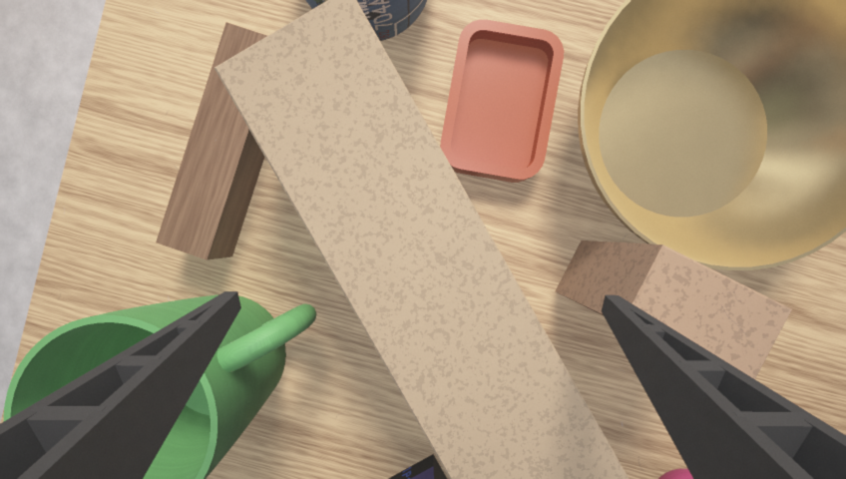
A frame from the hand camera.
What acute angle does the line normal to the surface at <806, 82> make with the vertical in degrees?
approx. 54 deg
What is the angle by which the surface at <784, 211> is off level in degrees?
approx. 55 deg
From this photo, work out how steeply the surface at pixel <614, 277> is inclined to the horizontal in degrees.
approx. 90 deg
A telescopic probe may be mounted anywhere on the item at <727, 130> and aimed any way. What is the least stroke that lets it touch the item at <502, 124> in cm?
approx. 1.3 cm
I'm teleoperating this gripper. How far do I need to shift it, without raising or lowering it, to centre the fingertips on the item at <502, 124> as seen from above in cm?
approx. 9.2 cm
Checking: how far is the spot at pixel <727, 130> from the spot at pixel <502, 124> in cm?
approx. 11.4 cm
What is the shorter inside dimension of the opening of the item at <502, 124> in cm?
approx. 4.1 cm
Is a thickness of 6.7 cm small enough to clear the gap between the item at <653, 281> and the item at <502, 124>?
nope
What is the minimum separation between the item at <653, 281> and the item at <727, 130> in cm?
approx. 0.5 cm
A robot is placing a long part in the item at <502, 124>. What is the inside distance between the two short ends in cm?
approx. 6.2 cm
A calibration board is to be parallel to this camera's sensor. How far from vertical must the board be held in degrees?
approx. 89 deg
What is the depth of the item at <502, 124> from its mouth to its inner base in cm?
approx. 0.9 cm
